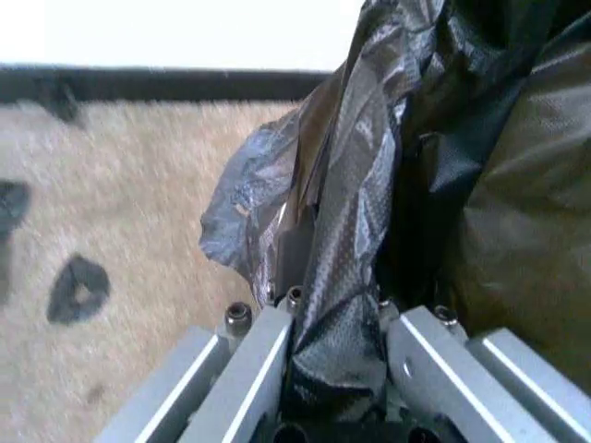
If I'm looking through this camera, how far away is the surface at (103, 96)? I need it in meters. 0.425 m.
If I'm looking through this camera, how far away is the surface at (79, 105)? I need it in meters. 0.423 m.
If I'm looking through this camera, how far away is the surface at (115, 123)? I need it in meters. 0.431 m.
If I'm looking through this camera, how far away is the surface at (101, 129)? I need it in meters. 0.424 m.
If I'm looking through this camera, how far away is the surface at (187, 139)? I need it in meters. 0.451 m.
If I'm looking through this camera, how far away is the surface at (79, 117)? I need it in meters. 0.420 m.
